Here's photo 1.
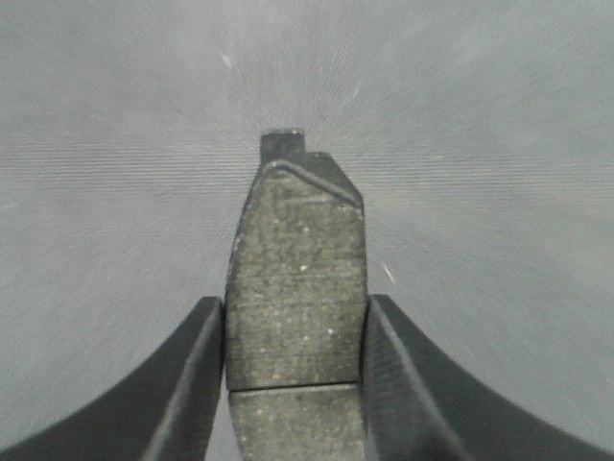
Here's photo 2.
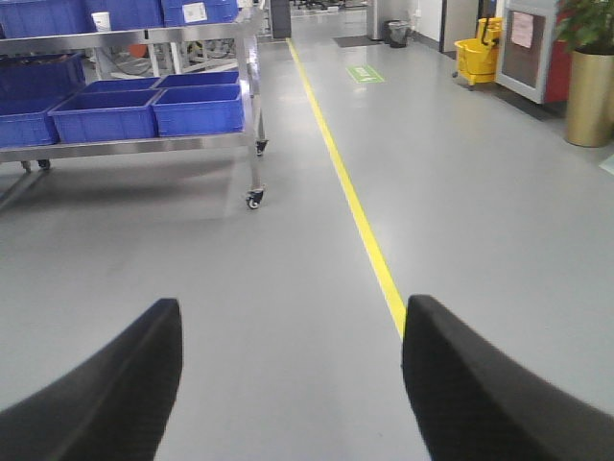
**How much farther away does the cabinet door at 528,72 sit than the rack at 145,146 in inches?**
45.0

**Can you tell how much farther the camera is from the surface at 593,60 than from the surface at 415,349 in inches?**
98.6

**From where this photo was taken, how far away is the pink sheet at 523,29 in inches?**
130.6

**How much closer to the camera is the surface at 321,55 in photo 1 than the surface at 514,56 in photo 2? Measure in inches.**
125.1

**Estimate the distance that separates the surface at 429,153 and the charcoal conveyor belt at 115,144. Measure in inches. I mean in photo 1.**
7.4

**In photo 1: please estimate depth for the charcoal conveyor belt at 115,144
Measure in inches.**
11.3

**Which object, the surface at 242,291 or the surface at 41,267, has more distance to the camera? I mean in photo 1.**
surface at 41,267

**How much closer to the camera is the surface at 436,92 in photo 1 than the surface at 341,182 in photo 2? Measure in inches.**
90.3

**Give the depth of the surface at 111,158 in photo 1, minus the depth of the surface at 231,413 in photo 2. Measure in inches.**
-40.5

